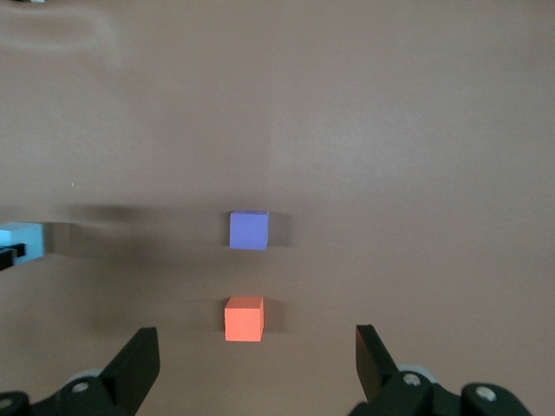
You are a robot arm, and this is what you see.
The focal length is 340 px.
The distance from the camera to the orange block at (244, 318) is 22.9 inches.
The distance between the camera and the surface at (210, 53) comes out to 23.3 inches.
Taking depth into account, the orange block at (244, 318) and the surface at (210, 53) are 18.5 inches apart.
